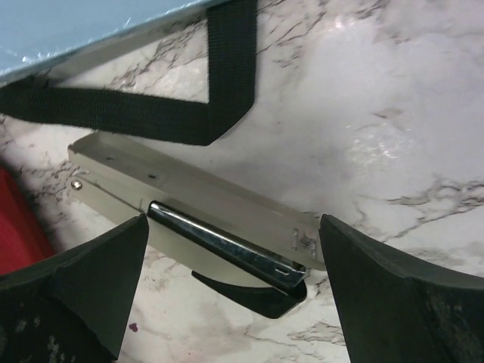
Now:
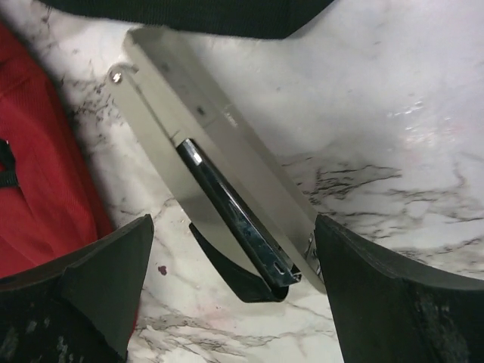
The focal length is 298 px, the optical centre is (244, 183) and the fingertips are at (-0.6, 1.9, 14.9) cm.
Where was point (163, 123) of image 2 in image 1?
[126, 200]
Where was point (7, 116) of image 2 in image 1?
out of view
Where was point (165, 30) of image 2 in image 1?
[101, 133]
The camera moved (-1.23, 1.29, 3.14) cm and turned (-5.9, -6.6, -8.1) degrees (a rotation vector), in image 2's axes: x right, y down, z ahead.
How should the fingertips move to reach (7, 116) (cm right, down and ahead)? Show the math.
Match in image 1: out of view, so can't triangulate
Depth by eye ≈ 15.7 cm
Right of the camera ≈ -12.7 cm
Down from the camera ≈ -3.6 cm
From the fingertips = (right, down, depth) - fingertips = (-12.7, -3.6, 15.7) - (-0.6, 1.9, 14.9) = (-12.1, -5.5, 0.8) cm
Is that point where the fingertips would close? no
